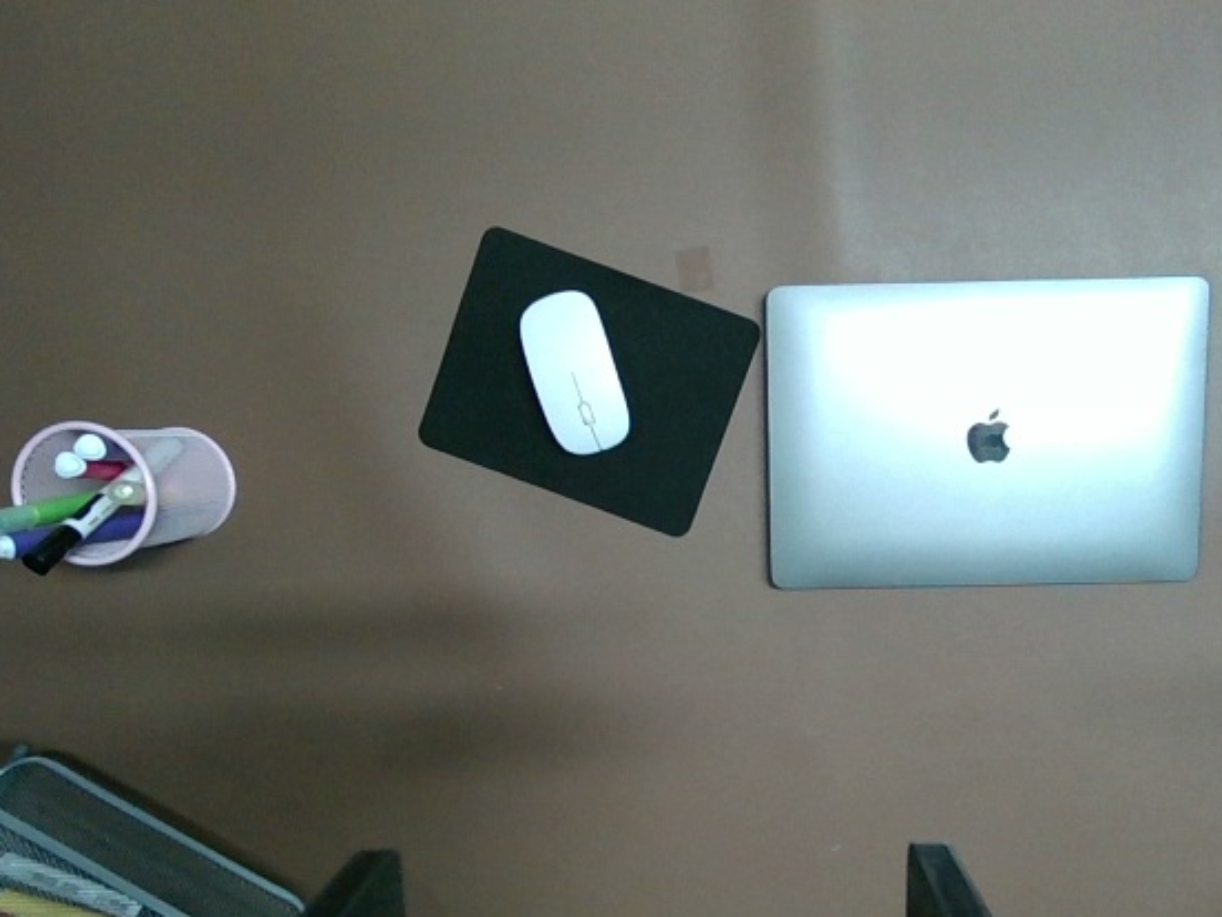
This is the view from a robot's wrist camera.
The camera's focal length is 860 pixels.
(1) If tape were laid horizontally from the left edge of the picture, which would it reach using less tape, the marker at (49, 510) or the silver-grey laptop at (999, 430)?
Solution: The marker.
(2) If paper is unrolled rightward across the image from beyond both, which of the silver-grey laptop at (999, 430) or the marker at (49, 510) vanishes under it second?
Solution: The silver-grey laptop.
